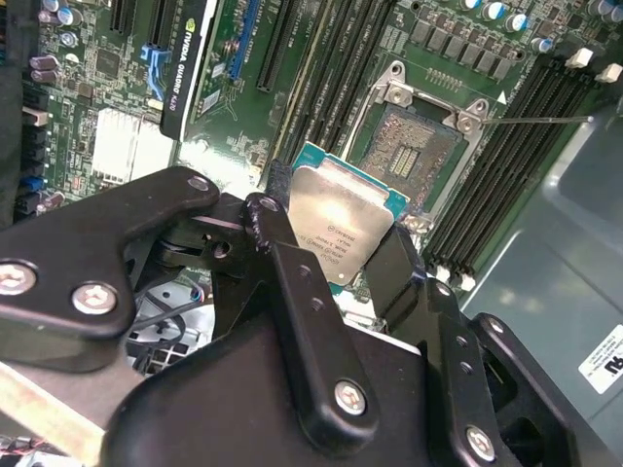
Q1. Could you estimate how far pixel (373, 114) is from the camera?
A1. 0.231 m.

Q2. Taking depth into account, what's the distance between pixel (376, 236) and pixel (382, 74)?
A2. 0.120 m.

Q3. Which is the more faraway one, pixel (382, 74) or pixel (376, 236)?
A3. Pixel (382, 74).

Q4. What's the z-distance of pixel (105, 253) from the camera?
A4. 0.069 m.

